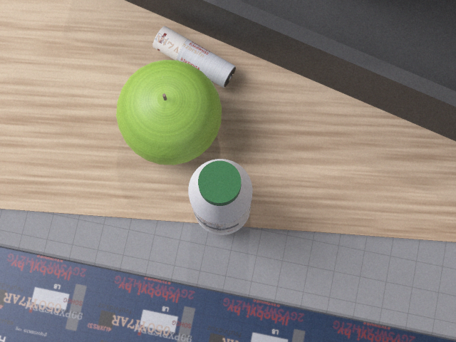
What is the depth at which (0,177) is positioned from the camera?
2.252 feet

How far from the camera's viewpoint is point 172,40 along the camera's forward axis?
0.69 meters

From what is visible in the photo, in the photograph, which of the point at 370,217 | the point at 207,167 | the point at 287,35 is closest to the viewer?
the point at 207,167

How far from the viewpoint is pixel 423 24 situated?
2.318 feet

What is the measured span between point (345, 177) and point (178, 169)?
0.14 m

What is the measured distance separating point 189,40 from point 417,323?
0.30 m

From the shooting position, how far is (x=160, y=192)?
683 mm

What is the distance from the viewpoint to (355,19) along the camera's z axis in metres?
0.71

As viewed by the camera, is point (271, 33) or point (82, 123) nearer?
point (271, 33)

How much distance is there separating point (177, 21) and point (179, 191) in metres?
0.15

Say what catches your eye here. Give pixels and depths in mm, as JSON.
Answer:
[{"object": "bottle", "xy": [221, 196], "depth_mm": 570}]

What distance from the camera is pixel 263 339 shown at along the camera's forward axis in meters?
1.26

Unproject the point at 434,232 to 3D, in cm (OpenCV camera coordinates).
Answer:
(16.8, 5.0, 67.4)

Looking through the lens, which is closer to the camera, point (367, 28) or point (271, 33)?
point (271, 33)

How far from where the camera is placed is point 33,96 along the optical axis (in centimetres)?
70.0

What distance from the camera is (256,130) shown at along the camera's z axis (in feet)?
2.27

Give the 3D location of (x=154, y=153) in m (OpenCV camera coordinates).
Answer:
(-0.057, -0.013, 0.633)
